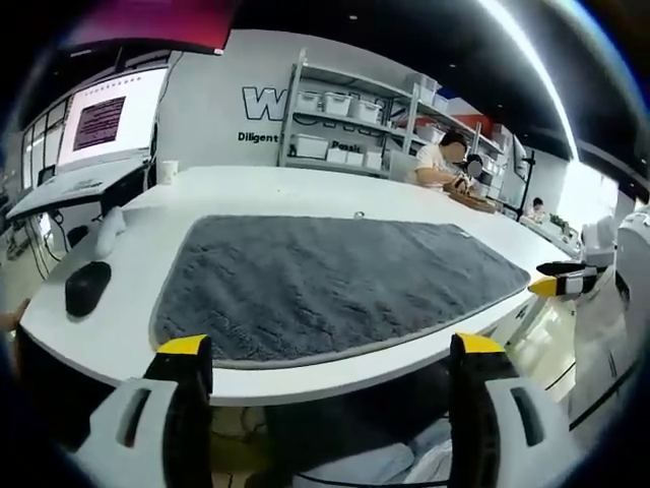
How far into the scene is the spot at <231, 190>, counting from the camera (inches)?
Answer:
23.4in
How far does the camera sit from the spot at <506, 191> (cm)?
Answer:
367.2cm
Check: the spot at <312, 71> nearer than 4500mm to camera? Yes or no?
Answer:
yes
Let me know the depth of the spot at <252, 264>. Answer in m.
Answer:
0.276m
